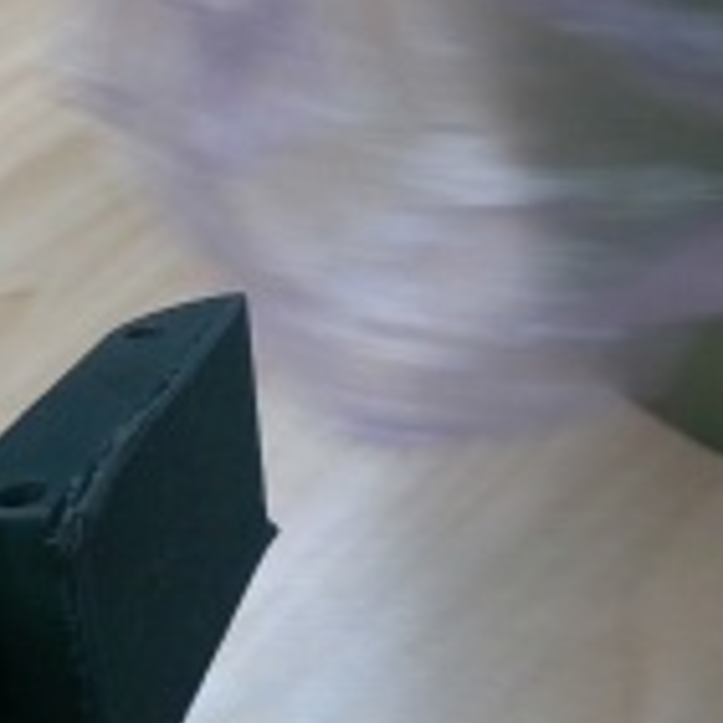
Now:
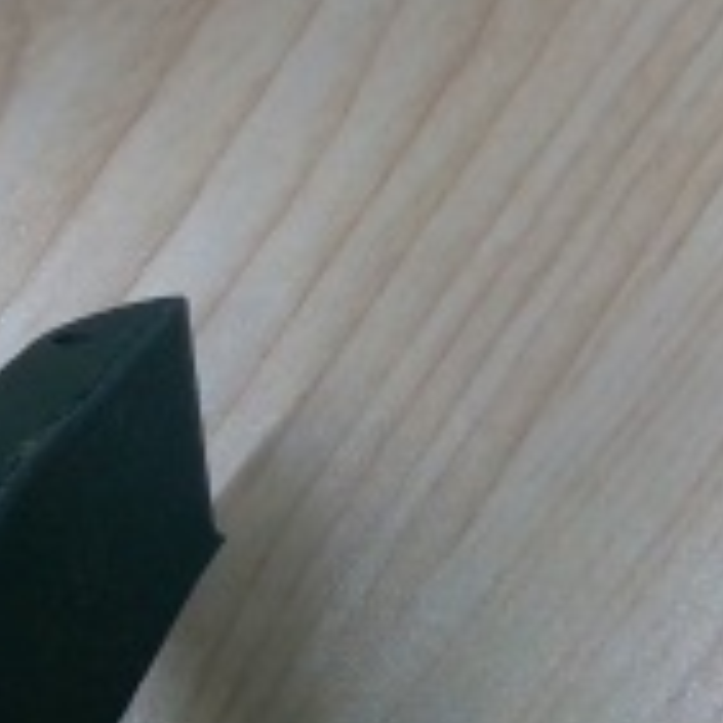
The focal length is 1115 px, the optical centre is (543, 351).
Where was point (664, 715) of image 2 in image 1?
out of view
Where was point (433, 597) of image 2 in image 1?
out of view
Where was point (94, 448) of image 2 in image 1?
on the gripper
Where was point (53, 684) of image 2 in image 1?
on the gripper
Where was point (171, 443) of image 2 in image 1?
on the gripper
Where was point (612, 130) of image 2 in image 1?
out of view
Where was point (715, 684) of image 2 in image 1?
out of view
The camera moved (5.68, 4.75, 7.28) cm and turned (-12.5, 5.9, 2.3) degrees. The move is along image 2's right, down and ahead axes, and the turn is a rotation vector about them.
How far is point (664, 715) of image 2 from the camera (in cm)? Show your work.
In image 1: out of view, so can't triangulate
Depth by eye ≈ 9.4 cm
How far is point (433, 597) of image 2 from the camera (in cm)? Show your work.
In image 1: out of view, so can't triangulate
Depth by eye ≈ 9.8 cm
